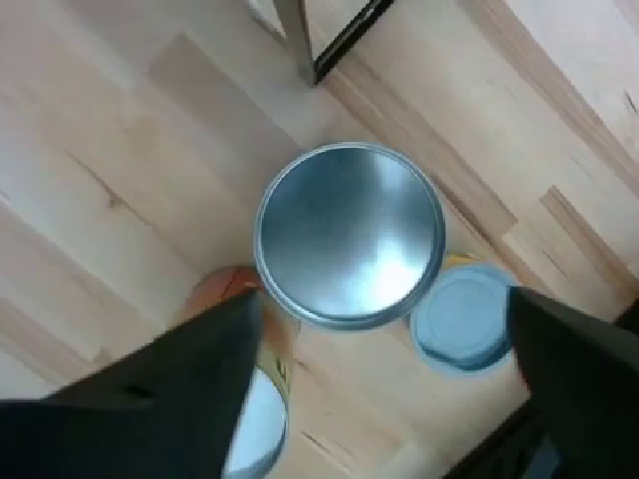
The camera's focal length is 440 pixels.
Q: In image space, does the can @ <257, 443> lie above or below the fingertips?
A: below
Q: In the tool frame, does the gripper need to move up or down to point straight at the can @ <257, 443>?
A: down
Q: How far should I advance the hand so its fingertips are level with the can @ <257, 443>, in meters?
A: 0.033 m
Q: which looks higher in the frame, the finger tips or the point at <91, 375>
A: the finger tips
